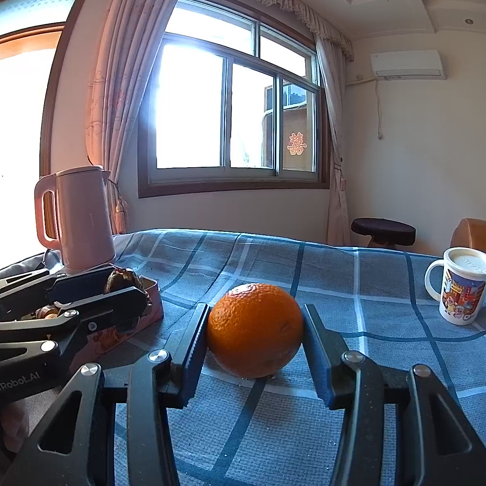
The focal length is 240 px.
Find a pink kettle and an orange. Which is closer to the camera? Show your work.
Pink kettle: at (80, 224), depth ≈ 40.8 cm
Orange: at (256, 323), depth ≈ 9.3 cm
Depths: 9.3 < 40.8
Closer to the camera: orange
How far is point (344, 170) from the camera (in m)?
2.339
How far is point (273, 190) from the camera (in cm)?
182.3
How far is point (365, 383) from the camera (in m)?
0.061
